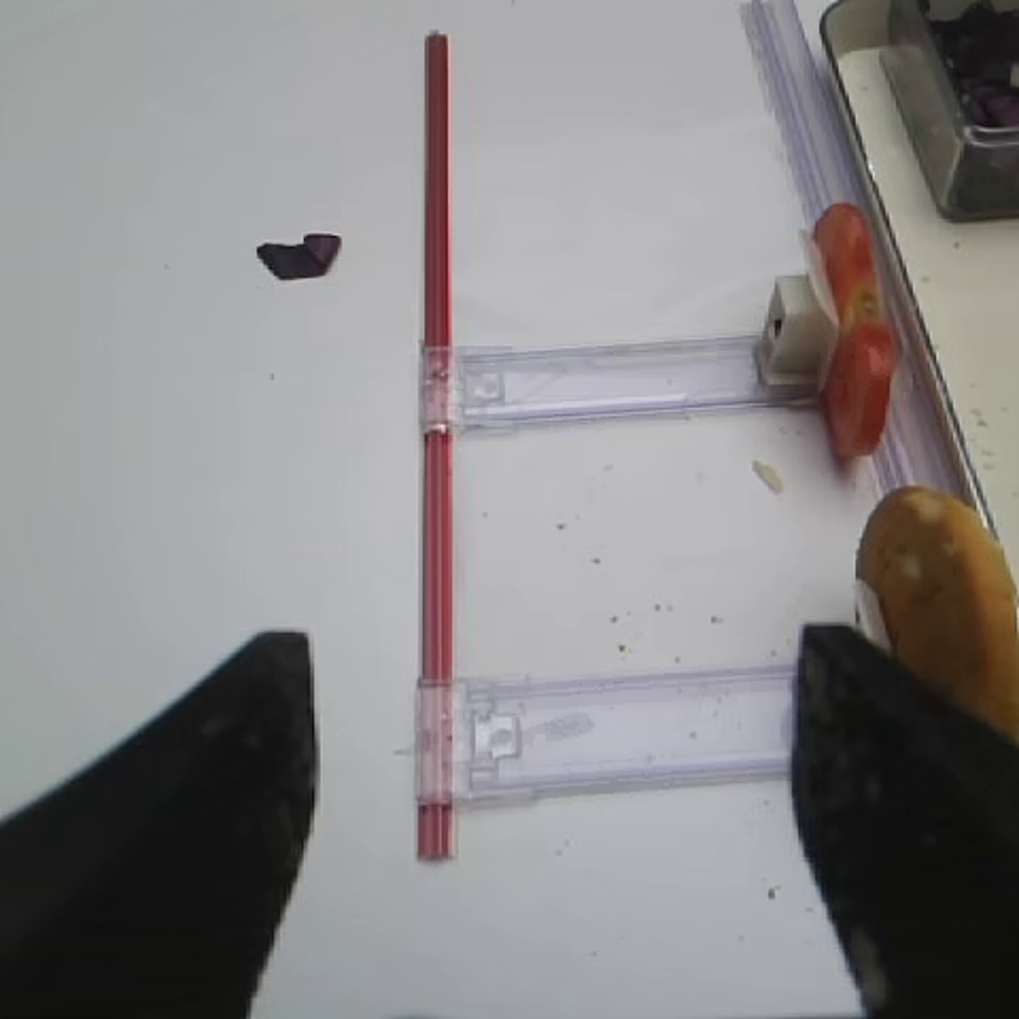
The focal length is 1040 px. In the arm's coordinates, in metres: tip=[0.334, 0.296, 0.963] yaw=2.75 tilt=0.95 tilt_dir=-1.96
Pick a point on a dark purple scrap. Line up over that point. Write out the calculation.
Dark purple scrap: at (302, 255)
Going straight down, the gripper lands at: (548, 958)
Error right in the picture ≈ -0.105 m
Error up in the picture ≈ 0.278 m
Picture right, in the arm's axes = (cos(yaw), sin(yaw)) = (cos(2.75), sin(2.75)) = (-0.924, 0.382)
Picture up, in the arm's axes = (-sin(yaw), cos(yaw)) = (-0.382, -0.924)
Move = error right × picture right + error up × picture up = -0.105 × (-0.924, 0.382) + 0.278 × (-0.382, -0.924) = (-0.009, -0.297) m
New position = tip + move = (0.334, 0.296) + (-0.009, -0.297) = (0.325, -0.001) m
Distance to move = √((-0.009)² + (-0.297)²) = 0.297 m
Already lined up (within 0.02 m)? 0.297 ≥ 0.02, so no
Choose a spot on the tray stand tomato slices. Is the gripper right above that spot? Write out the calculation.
Tray stand tomato slices: at (854, 327)
Going straight down, the gripper lands at: (548, 958)
Error right in the picture ≈ 0.104 m
Error up in the picture ≈ 0.186 m
Picture right, in the arm's axes = (cos(yaw), sin(yaw)) = (cos(2.75), sin(2.75)) = (-0.924, 0.382)
Picture up, in the arm's axes = (-sin(yaw), cos(yaw)) = (-0.382, -0.924)
Move = error right × picture right + error up × picture up = 0.104 × (-0.924, 0.382) + 0.186 × (-0.382, -0.924) = (-0.167, -0.132) m
New position = tip + move = (0.334, 0.296) + (-0.167, -0.132) = (0.167, 0.164) m
Distance to move = √((-0.167)² + (-0.132)²) = 0.213 m
Lined up (within 0.02 m)? 0.213 ≥ 0.02, so no
